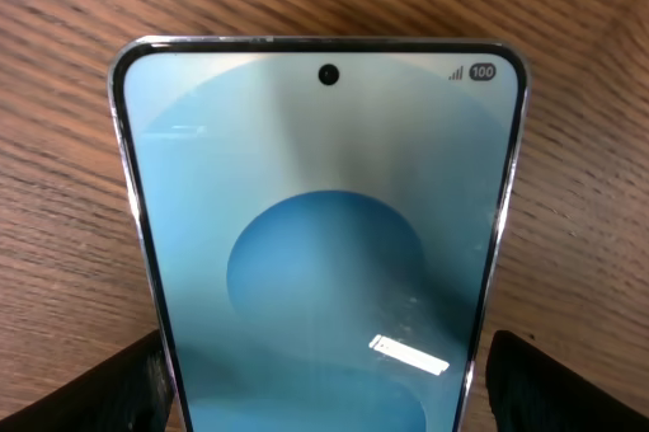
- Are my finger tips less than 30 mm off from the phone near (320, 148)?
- no
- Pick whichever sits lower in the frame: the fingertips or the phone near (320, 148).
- the fingertips
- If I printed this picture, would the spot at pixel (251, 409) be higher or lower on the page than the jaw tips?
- lower
